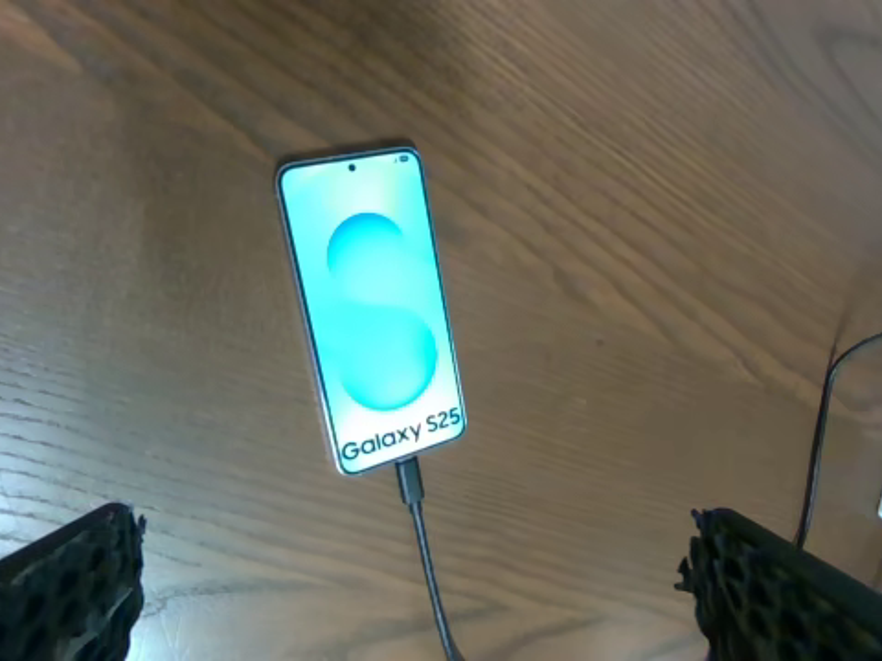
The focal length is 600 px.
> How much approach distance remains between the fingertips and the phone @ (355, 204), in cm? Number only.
19.6
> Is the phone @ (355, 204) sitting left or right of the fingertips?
left
